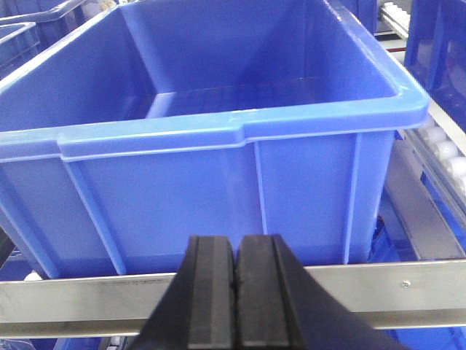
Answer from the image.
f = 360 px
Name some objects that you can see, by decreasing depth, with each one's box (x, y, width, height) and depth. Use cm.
- blue plastic bin: [0, 23, 40, 56]; 57.8 cm
- blue plastic bin: [405, 0, 61, 130]; 54.1 cm
- blue plastic bin: [0, 0, 428, 278]; 24.0 cm

